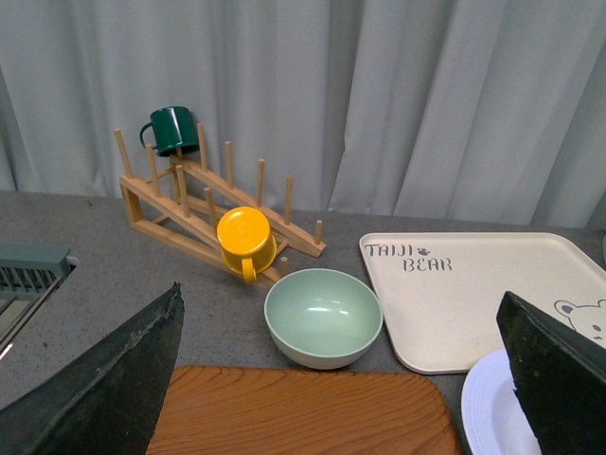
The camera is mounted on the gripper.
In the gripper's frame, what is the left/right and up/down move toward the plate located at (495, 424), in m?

Shift 0.177 metres to the right and 0.275 metres down.

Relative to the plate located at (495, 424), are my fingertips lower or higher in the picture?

In the picture, the fingertips appear higher than the plate located at (495, 424).

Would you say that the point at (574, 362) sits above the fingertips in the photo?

No.

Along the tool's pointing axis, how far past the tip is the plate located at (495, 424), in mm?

The plate located at (495, 424) is 143 millimetres ahead.

